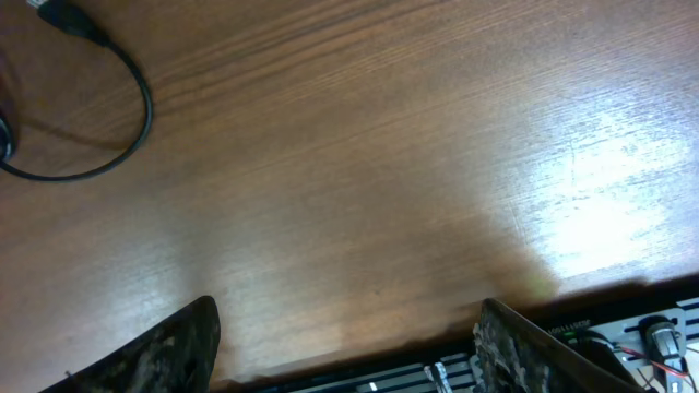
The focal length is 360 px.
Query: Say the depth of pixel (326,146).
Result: approximately 12.1 inches
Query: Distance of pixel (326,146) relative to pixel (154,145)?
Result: approximately 6.0 inches
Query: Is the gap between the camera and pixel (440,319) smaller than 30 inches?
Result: yes
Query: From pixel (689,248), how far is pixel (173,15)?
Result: approximately 19.5 inches
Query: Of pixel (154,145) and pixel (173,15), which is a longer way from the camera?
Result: pixel (154,145)
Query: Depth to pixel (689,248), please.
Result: approximately 13.0 inches
